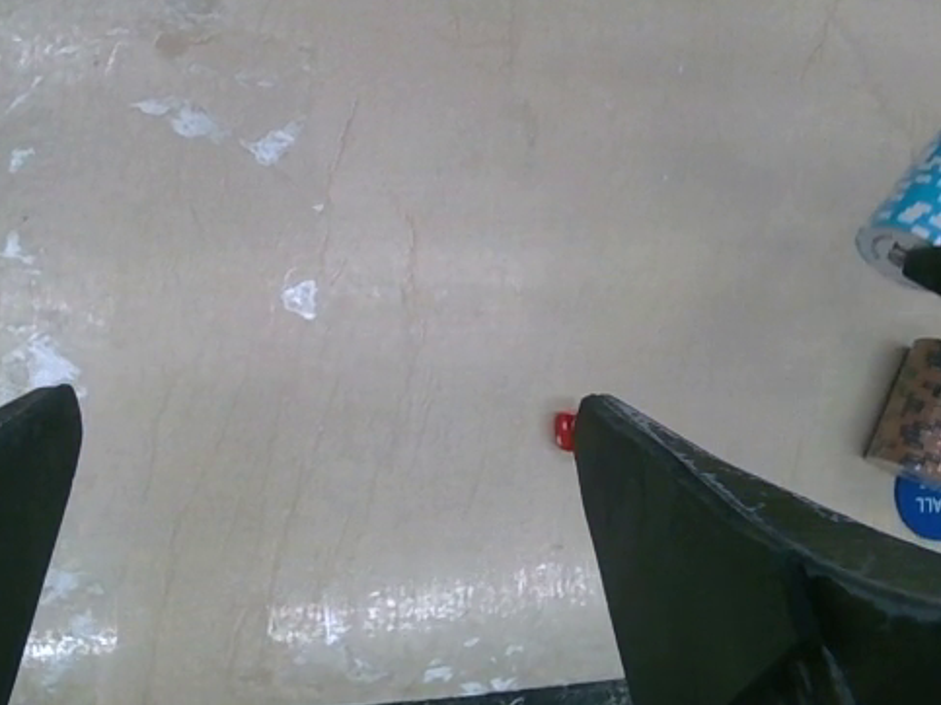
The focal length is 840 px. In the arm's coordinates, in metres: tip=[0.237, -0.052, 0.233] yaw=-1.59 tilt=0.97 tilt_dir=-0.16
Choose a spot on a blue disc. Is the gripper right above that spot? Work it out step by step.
Blue disc: at (938, 511)
Spot straight below the gripper: (242, 380)
Offset right in the picture: about 0.361 m
Offset up in the picture: about -0.066 m
Picture right, in the arm's axes = (cos(yaw), sin(yaw)) = (cos(-1.59), sin(-1.59)) = (-0.019, -1.000)
Picture up, in the arm's axes = (-sin(yaw), cos(yaw)) = (1.000, -0.019)
Move = offset right * picture right + offset up * picture up = 0.361 * (-0.019, -1.000) + (-0.066) * (1.000, -0.019) = (-0.073, -0.360) m
Target = tip + move = (0.237, -0.052) + (-0.073, -0.360) = (0.164, -0.412) m
Length of the move = sqrt((-0.073)^2 + (-0.360)^2) = 0.367 m
Lined up (within 0.02 m)? 0.367 >= 0.02, so no
